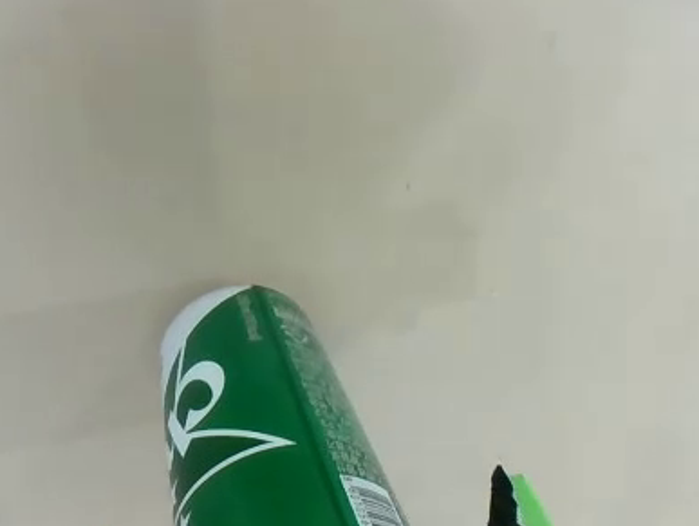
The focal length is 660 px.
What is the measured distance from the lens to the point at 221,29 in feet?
0.566

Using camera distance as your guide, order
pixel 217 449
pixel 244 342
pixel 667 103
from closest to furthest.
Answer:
pixel 217 449 < pixel 244 342 < pixel 667 103

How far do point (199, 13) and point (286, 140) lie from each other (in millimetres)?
45

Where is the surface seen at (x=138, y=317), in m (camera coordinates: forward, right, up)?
(0.201, -0.067, -0.017)

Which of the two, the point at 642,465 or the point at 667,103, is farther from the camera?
the point at 642,465

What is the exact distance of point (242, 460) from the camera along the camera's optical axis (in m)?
0.132

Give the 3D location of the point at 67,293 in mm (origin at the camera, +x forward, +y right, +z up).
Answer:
(191, -87, -8)

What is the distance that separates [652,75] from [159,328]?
193 mm

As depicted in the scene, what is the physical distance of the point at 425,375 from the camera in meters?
0.242

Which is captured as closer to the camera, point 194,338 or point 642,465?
point 194,338

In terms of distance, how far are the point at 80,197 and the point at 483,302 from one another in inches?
5.60

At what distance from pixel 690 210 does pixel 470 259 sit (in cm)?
10.2

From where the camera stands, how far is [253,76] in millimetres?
181

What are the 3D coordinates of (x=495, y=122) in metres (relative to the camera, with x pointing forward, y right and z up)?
(0.206, 0.048, 0.046)

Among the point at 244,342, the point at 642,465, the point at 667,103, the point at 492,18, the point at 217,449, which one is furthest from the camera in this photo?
the point at 642,465

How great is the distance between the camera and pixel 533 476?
285 mm

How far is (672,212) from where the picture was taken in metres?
0.242

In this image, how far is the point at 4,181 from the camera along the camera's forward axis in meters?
0.172

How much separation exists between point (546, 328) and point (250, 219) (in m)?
0.124

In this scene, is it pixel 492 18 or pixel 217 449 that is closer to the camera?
pixel 217 449

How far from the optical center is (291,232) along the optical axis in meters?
0.204

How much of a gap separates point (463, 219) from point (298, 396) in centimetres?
9.6

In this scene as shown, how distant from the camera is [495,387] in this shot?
0.254 meters
